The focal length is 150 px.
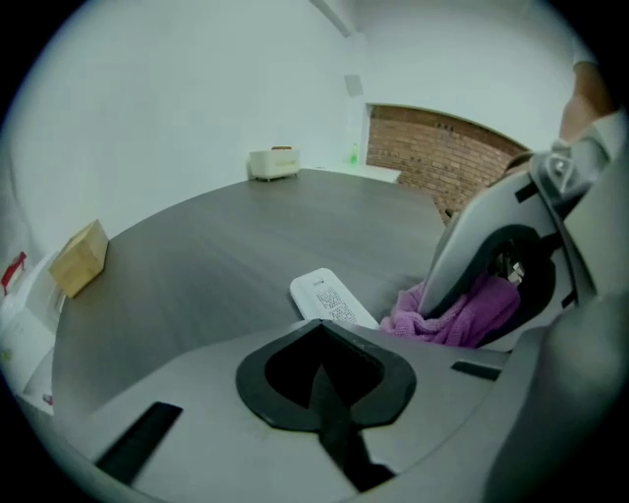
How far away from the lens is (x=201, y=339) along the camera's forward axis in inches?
4.08

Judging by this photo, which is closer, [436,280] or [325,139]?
[436,280]

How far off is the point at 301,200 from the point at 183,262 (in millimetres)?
303

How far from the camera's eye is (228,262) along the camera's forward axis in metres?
0.187

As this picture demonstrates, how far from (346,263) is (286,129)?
864 millimetres

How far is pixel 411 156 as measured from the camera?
1.208m

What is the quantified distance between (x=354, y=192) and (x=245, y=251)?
1.354 ft

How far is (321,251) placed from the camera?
0.215 m

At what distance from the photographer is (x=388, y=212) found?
353mm

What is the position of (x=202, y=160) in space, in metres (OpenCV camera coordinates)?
(-0.430, -0.330, 0.428)

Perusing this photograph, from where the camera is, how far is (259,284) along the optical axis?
0.531ft

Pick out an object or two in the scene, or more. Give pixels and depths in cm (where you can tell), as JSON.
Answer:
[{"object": "white appliance", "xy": [273, 161], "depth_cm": 54.6}, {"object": "cloth", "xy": [456, 313]}, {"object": "remote", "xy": [330, 299], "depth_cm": 13.9}]

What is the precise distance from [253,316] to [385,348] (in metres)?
0.119

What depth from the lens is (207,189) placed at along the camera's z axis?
492 millimetres

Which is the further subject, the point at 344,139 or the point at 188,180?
the point at 344,139

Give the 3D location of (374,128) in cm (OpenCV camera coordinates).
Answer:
(59.9, -125.2, 124.1)

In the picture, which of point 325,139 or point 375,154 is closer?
point 325,139

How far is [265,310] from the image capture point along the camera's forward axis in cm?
13.6
